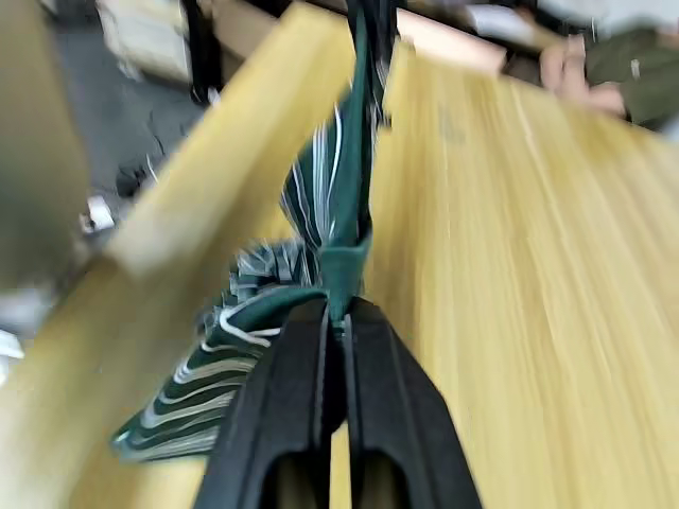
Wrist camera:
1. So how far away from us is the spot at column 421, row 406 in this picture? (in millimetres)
62 millimetres
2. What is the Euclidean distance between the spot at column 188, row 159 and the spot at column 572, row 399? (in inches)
20.8 inches
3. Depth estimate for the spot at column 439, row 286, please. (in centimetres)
39.4 centimetres
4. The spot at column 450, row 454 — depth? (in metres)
0.056 metres
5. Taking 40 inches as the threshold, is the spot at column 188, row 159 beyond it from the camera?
nope
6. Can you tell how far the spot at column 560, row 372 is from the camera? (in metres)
0.364 metres
